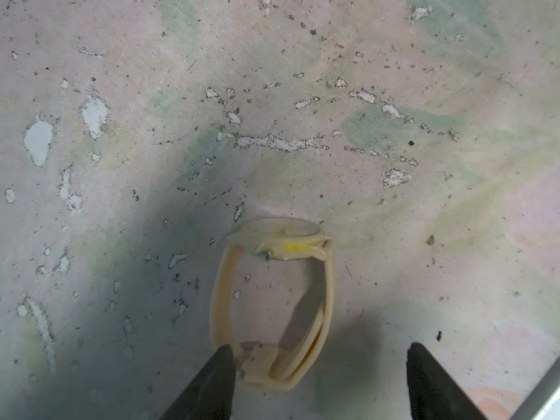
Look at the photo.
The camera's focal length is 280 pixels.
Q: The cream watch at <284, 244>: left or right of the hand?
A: Left
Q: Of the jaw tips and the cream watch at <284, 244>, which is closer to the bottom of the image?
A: The jaw tips
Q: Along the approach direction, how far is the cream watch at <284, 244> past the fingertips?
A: 0.034 meters
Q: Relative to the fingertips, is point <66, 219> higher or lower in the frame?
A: Higher
